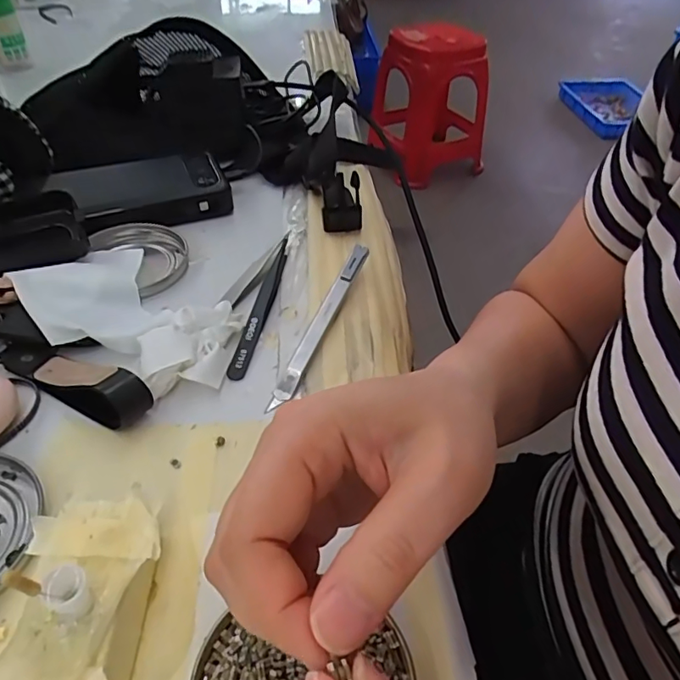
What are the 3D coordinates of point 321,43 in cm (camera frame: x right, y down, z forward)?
(-2.6, -42.7, 76.4)

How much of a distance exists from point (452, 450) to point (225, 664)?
0.394ft

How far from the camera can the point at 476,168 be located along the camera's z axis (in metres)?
2.158

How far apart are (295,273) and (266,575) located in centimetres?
26.3

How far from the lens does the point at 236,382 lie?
30.3 cm

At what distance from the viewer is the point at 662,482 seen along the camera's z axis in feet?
0.655

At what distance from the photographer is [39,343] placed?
30.6cm

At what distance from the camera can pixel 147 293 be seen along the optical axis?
35.7 cm

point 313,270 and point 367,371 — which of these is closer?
point 367,371

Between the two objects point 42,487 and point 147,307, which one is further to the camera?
point 147,307

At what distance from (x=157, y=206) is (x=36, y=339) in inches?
5.60

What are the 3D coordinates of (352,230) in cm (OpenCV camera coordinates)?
(0.9, -8.4, 40.6)

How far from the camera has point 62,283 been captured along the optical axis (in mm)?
336

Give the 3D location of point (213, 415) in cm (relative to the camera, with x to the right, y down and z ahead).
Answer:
(-6.9, 4.1, 28.8)

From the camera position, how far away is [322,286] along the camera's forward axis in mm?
371

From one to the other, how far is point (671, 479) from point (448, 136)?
2252 millimetres

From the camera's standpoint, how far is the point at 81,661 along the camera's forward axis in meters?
0.171

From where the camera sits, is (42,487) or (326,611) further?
(42,487)

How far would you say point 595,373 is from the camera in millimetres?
245

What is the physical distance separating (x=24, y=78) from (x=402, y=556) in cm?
79.6

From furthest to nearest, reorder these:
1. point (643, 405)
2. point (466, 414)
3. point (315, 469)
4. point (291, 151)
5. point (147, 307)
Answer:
point (291, 151) > point (147, 307) > point (643, 405) > point (466, 414) > point (315, 469)

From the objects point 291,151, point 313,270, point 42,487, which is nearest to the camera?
point 42,487

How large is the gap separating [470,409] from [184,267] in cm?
25.7
